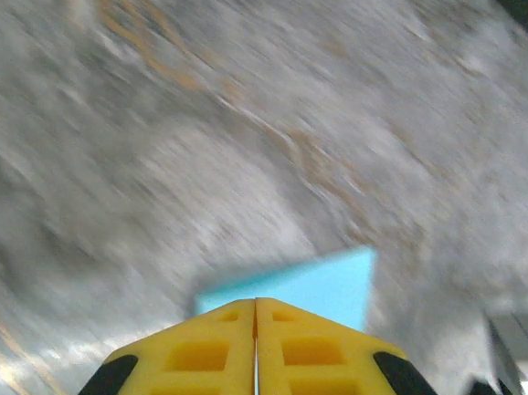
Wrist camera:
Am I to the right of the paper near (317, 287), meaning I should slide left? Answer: no
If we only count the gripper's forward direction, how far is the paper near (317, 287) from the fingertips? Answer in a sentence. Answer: The paper near (317, 287) is 5.3 cm ahead.
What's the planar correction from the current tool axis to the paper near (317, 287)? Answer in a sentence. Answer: Move the gripper 2.8 cm right and 3.8 cm down.
